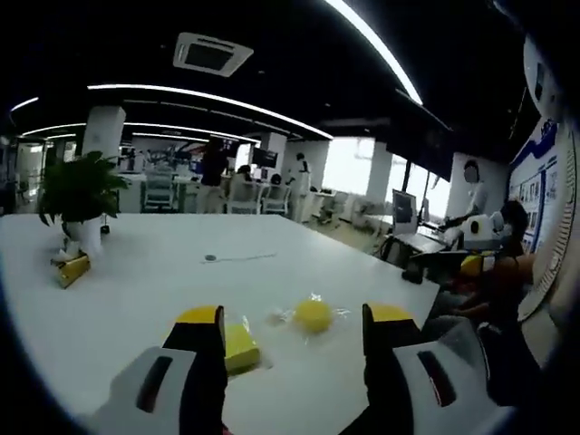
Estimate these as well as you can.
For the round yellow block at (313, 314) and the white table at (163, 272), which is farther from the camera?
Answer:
white table
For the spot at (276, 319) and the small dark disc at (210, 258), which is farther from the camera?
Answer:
small dark disc at (210, 258)
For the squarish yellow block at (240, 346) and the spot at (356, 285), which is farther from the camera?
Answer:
spot at (356, 285)
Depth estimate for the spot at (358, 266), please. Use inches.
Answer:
29.1
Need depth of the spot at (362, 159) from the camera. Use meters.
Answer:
5.253
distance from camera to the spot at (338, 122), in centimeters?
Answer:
460.0
